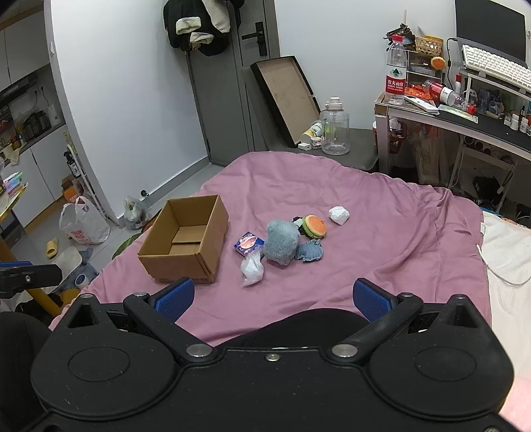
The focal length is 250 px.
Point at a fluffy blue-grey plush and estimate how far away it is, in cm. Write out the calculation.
Pixel: (281, 245)
Opposite edges: (278, 262), (284, 221)
Size in pixels = √((284 − 278)² + (262 − 221)²) = 41 px
True size ≈ 8.7 cm
Depth = focal length × true size ÷ size in pixels = 250 × 8.7 ÷ 41 = 53.0 cm
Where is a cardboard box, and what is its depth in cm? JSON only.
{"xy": [183, 243], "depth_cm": 61.3}
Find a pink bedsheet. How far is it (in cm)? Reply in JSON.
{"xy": [406, 236], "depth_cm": 52.9}
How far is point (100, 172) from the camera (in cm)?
125.0
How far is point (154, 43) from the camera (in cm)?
119.7
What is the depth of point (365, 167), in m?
0.849
